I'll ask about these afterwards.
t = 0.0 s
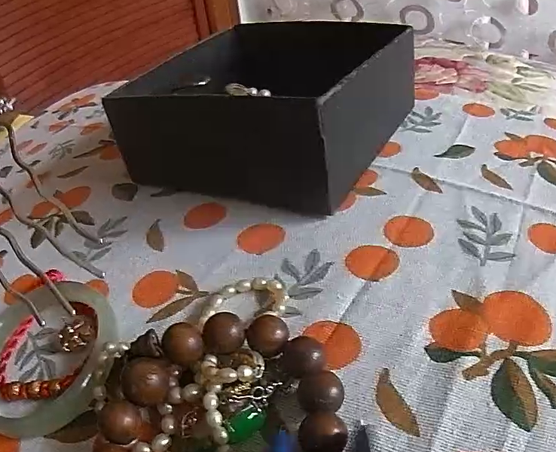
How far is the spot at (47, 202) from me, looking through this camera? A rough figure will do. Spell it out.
Twenty-seven centimetres.

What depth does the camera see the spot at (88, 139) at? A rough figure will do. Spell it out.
Thirty-four centimetres.

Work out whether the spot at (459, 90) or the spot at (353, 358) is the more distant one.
The spot at (459, 90).

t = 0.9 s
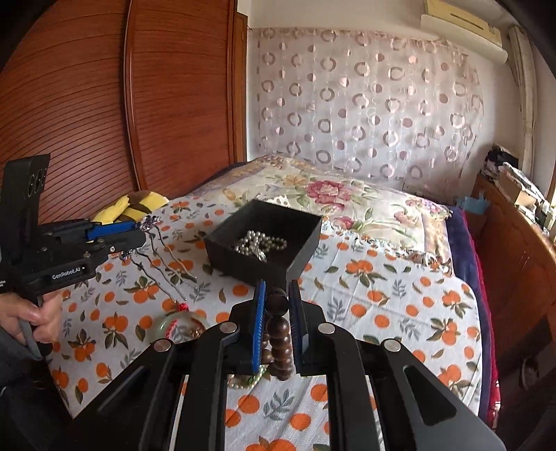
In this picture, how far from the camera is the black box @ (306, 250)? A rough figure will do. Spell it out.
Twenty-eight centimetres.

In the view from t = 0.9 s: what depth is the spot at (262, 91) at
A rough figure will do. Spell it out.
One hundred ninety centimetres.

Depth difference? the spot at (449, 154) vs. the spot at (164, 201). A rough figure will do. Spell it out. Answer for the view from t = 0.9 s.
Seventy-two centimetres.

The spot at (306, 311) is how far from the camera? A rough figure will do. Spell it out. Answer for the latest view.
Nine centimetres.

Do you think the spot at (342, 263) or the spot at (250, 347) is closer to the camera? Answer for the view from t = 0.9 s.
The spot at (250, 347).

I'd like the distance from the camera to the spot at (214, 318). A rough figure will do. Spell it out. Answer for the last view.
Twenty-four centimetres.

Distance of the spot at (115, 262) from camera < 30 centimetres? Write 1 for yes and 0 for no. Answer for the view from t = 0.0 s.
1

